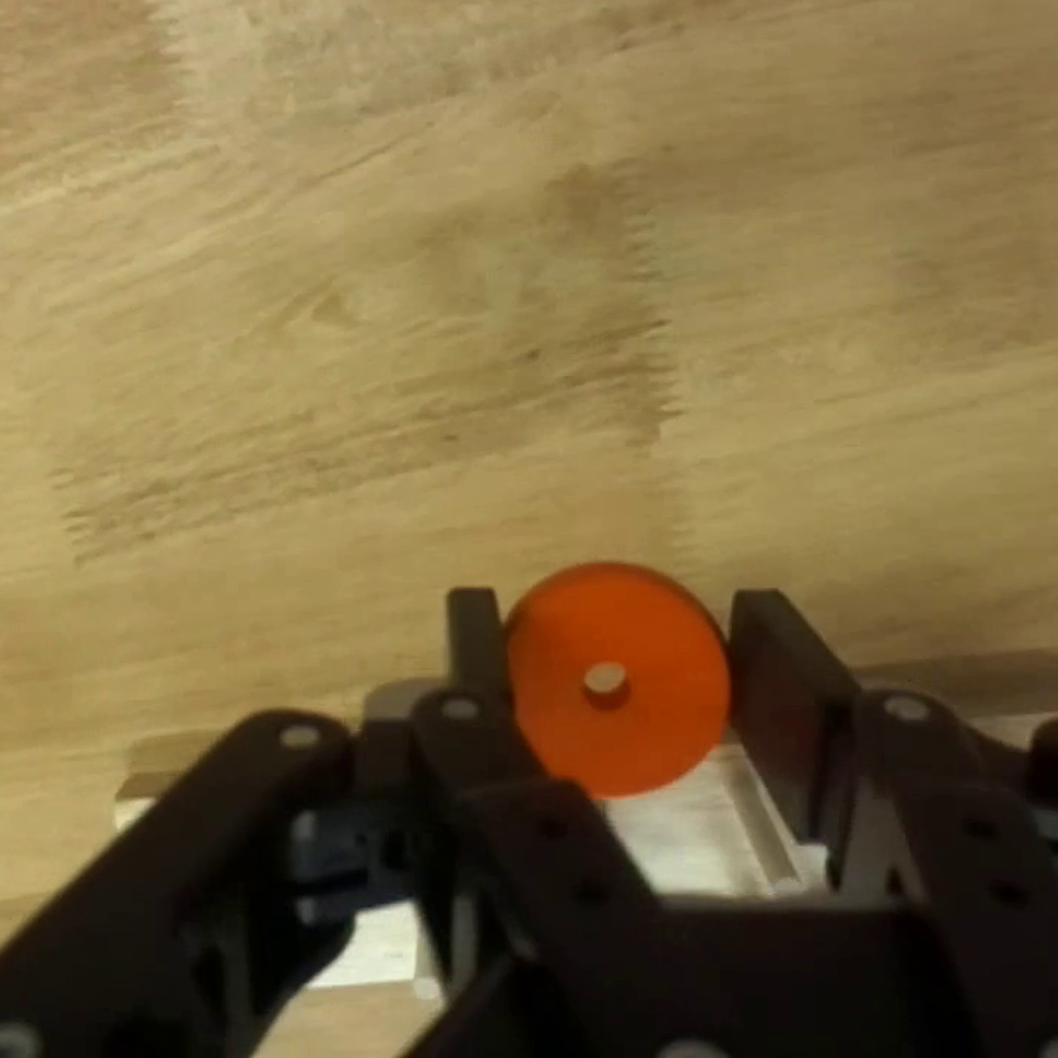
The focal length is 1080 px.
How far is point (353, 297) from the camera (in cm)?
22.3
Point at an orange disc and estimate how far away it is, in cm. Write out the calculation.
Position in the image: (613, 637)
Edges: (602, 563), (637, 792)
Size in pixels = sqrt((637 - 602)**2 + (792 - 563)**2) = 232 px
Real size ~ 3.6 cm
Distance = focal length * real size / size in pixels = 1080 * 3.6 / 232 = 16.8 cm
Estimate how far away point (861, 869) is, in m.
0.11
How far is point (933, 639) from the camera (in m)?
0.24
